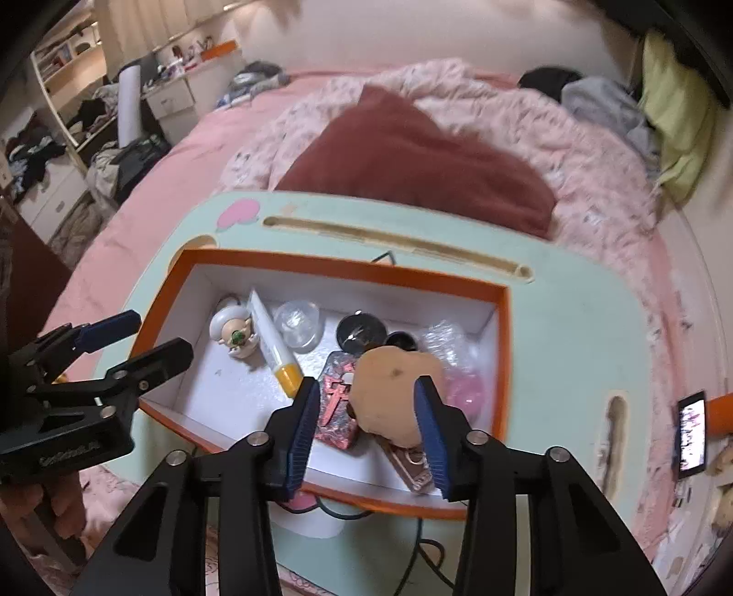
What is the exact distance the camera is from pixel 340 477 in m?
0.167

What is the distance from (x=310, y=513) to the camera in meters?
0.156

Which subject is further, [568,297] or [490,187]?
[490,187]

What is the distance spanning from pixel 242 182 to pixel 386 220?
415mm

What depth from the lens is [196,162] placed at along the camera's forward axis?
724 mm

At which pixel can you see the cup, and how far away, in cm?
(300,323), 22.2 cm

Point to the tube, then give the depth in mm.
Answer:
(270, 344), 200 mm

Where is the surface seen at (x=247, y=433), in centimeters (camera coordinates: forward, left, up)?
(18.7, 9.1, -9.3)

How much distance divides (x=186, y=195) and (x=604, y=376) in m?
0.936

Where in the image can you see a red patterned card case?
(334,412)

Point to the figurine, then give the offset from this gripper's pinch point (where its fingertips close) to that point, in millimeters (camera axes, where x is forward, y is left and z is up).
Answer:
(236, 332), offset (64, 98, 21)

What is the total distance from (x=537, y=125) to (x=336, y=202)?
2.168 ft

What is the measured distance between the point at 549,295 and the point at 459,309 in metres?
0.115

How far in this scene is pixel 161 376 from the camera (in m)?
0.126

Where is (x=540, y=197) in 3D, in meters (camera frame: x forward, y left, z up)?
(0.304, -0.234, 0.153)

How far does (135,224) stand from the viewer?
613 mm

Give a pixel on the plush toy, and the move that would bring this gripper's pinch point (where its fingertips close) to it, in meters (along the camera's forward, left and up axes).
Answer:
[393, 394], offset (0.007, -0.012, -0.005)

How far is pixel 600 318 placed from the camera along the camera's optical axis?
20.4 cm

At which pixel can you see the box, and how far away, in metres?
[344,271], 0.185 metres

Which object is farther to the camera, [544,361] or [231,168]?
[231,168]

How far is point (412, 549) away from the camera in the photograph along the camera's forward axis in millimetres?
138

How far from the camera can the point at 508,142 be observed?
1.613 feet

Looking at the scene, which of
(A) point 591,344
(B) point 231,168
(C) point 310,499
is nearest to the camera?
(C) point 310,499
